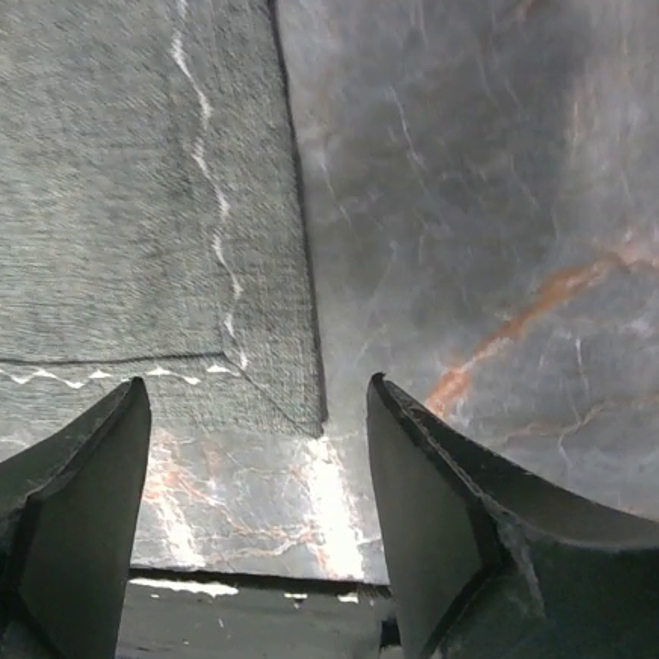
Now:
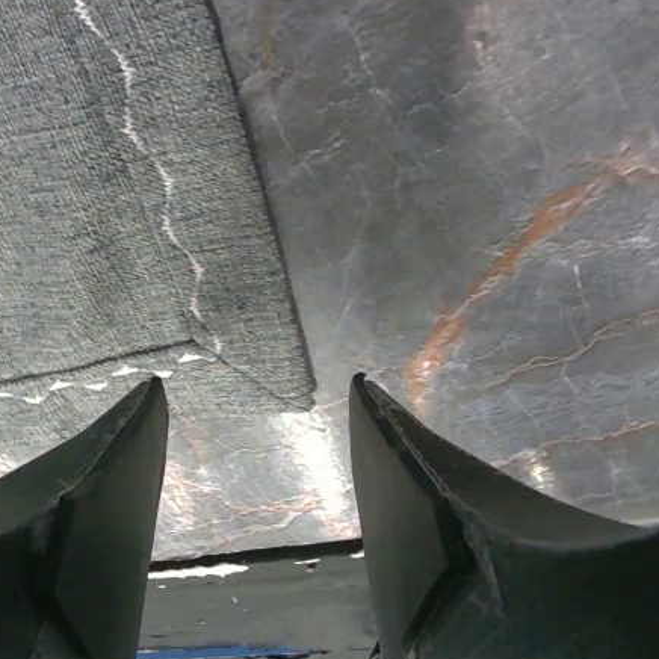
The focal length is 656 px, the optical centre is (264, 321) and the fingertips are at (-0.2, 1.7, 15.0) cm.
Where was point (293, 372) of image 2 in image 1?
[308, 398]
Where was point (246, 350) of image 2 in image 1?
[268, 370]
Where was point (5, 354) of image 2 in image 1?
[58, 338]
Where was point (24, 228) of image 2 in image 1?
[96, 229]
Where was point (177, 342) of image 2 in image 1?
[209, 352]
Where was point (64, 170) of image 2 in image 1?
[139, 183]
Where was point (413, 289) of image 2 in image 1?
[426, 339]
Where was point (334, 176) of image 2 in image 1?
[368, 224]
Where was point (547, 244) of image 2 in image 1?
[553, 316]
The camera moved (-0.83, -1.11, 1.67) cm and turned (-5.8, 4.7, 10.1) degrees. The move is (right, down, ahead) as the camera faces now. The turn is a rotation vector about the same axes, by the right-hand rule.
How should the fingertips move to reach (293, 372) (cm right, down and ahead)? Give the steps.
Same point in image 1: (308, 398)
Lens distortion: small
Corrected for the turn = (308, 398) rotated by (5.8, -4.7, -10.1) degrees = (261, 327)
Parallax in y = 327 − 372 = -45 px
Pixels from centre = 327 − 321 = 6 px
Depth = (focal length × move down − pixels from centre × move ahead) ÷ parallax = (656 × (-1.11) − 6 × 1.67) ÷ (-45) = (-728.16 − 10.02) ÷ (-45) = -738.18 ÷ (-45) = 16.4 cm
Right of the camera = (x − centre x) × depth ÷ focal length = (293 − 264) × 16.4 ÷ 656 = 0.7 cm
Down from the camera = (y − centre y) × depth ÷ focal length = (372 − 321) × 16.4 ÷ 656 = 1.3 cm
Offset = (right, down, depth) − fingertips = (0.7, 1.3, 16.4) − (-0.2, 1.7, 15.0) = (0.9, -0.4, 1.4) cm
Between the fingers? maybe
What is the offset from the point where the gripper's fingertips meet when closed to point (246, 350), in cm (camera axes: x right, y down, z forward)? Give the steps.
Same point in image 1: (268, 370)
Lens distortion: small
Corrected for the turn = (268, 370) rotated by (5.8, -4.7, -10.1) degrees = (217, 307)
Parallax in y = 307 − 350 = -43 px
Pixels from centre = 307 − 321 = -14 px
Depth = (focal length × move down − pixels from centre × move ahead) ÷ parallax = (656 × (-1.11) − (-14) × 1.67) ÷ (-43) = (-728.16 − (-23.38)) ÷ (-43) = -704.78 ÷ (-43) = 16.4 cm
Right of the camera = (x − centre x) × depth ÷ focal length = (246 − 264) × 16.4 ÷ 656 = -0.4 cm
Down from the camera = (y − centre y) × depth ÷ focal length = (350 − 321) × 16.4 ÷ 656 = 0.7 cm
Offset = (right, down, depth) − fingertips = (-0.4, 0.7, 16.4) − (-0.2, 1.7, 15.0) = (-0.2, -1.0, 1.4) cm
Between the fingers? no
